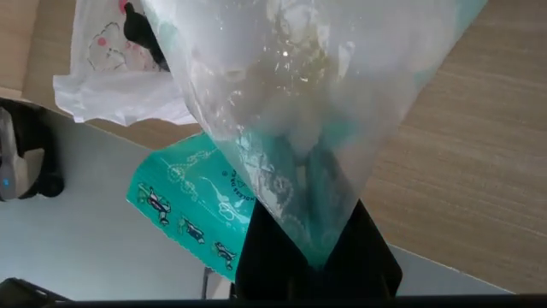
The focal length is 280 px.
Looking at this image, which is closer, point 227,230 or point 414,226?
point 227,230

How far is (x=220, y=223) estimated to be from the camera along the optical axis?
0.355ft

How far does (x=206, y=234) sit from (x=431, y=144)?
12.09 inches

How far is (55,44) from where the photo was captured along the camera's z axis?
1.950 feet

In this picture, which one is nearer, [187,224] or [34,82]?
[187,224]

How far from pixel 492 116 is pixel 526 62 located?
6.5 centimetres

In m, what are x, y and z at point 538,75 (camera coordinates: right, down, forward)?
(0.283, -0.082, 0.293)

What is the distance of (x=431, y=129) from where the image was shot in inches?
12.85

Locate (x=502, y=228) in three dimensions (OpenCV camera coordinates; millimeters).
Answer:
(245, 80, 294)

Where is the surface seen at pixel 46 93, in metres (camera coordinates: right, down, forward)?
(-0.489, -0.129, 0.598)

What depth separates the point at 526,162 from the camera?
0.953 ft

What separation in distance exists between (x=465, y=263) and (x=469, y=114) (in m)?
0.17

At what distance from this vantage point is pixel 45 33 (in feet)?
1.99

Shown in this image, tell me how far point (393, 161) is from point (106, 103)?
324 mm

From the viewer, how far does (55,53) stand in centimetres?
59.3

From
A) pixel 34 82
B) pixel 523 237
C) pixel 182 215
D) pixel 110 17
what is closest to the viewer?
pixel 182 215

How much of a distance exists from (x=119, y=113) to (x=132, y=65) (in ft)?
0.48

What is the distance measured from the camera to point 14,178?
4.435 feet

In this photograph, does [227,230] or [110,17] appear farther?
[110,17]

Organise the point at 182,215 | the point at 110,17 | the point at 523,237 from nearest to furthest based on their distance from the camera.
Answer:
the point at 182,215 → the point at 523,237 → the point at 110,17

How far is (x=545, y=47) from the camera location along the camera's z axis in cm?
29.3

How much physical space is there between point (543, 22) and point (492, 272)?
272mm

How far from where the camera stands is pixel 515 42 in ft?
0.99
